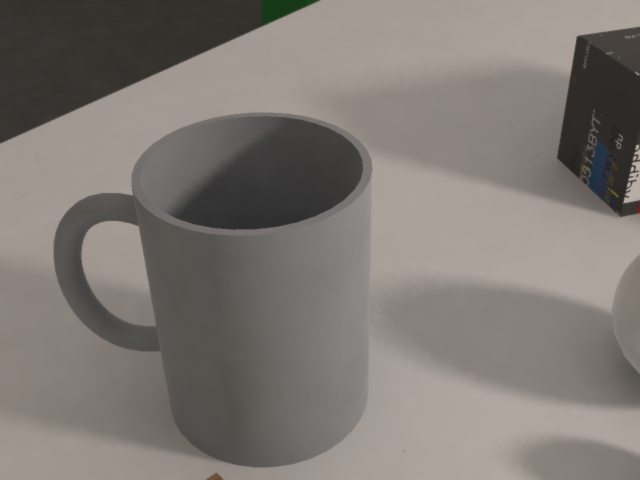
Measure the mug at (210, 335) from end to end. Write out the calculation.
Real size ~ 12.2 cm
Edges: (208, 454), (214, 118)
Size in the image = sqrt((214 - 208)**2 + (454 - 118)**2) = 336 px
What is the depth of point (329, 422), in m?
0.302
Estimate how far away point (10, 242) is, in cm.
42.3
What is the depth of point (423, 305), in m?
0.377
